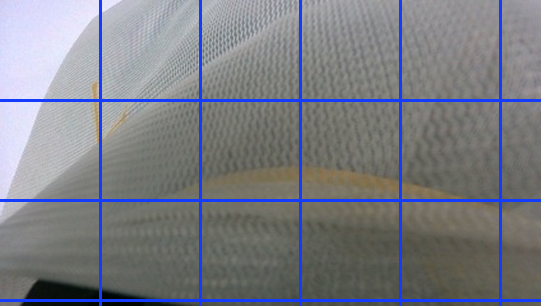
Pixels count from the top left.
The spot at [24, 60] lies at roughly 0.203 m from the camera.
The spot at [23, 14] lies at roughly 0.230 m from the camera.
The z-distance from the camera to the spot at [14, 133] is 0.167 m.
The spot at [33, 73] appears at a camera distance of 0.197 m.
